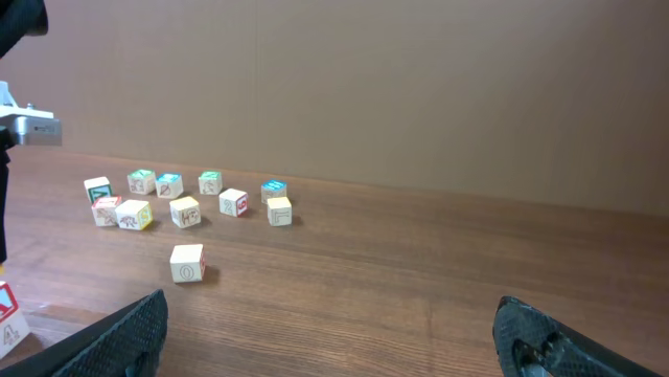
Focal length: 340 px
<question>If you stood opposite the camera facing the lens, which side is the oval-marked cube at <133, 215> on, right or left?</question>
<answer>Right</answer>
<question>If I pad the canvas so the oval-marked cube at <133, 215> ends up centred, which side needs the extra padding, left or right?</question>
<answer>Left</answer>
